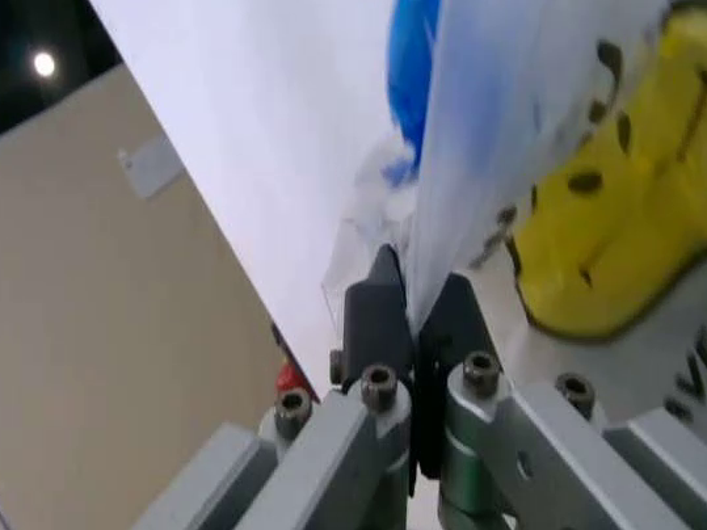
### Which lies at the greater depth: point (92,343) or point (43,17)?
point (43,17)

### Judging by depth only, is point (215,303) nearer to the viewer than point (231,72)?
no

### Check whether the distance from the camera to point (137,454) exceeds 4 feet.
yes

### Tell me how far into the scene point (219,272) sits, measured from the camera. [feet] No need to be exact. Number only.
7

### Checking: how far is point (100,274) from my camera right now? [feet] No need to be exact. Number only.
7

